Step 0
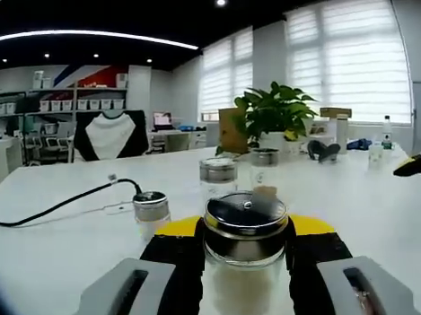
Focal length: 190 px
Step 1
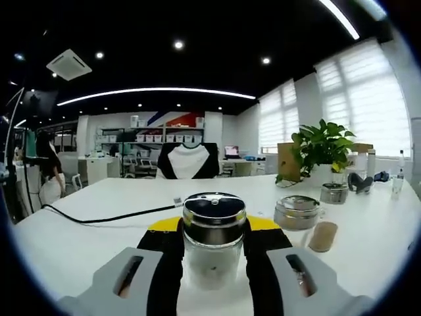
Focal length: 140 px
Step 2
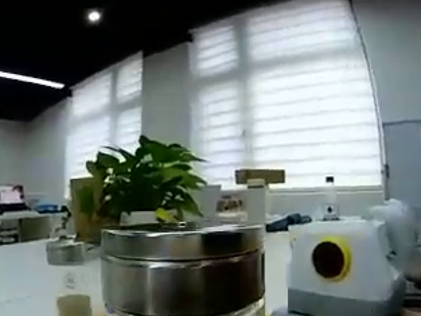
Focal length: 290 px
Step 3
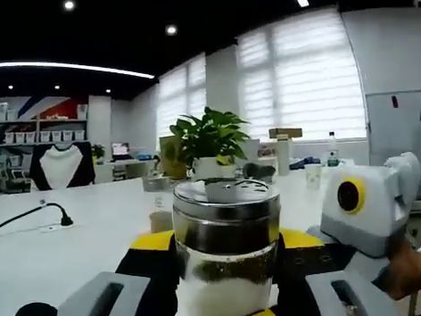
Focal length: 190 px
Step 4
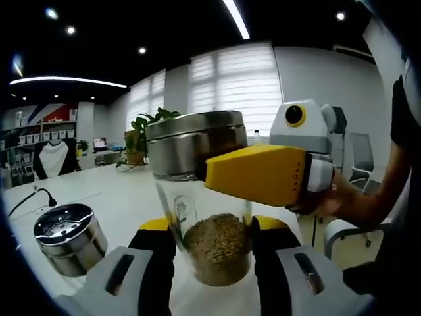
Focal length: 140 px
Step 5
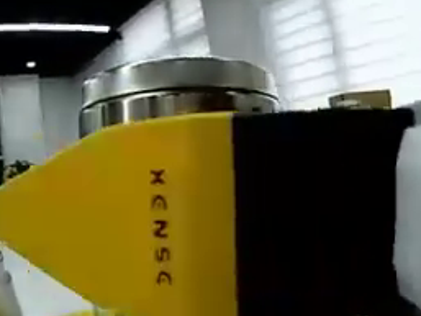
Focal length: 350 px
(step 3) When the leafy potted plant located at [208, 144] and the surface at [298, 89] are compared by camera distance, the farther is the surface at [298, 89].
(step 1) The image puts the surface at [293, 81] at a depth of 241 cm.
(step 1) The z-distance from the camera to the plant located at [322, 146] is 53 cm.
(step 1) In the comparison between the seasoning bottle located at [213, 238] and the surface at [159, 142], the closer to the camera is the seasoning bottle located at [213, 238].
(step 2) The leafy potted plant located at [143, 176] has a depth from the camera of 79 cm.
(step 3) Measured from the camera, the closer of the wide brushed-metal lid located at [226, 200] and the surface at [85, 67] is the wide brushed-metal lid located at [226, 200].
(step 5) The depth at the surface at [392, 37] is 188 cm.
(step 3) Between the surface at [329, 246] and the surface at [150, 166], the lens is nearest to the surface at [329, 246].
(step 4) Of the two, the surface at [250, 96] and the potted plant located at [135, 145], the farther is the surface at [250, 96].
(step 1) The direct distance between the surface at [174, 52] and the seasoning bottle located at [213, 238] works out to 306 cm.
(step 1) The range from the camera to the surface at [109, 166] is 279 cm.
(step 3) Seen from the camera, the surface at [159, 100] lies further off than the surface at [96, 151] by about 140 cm.
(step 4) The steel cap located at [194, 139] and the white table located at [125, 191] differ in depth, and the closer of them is the steel cap.
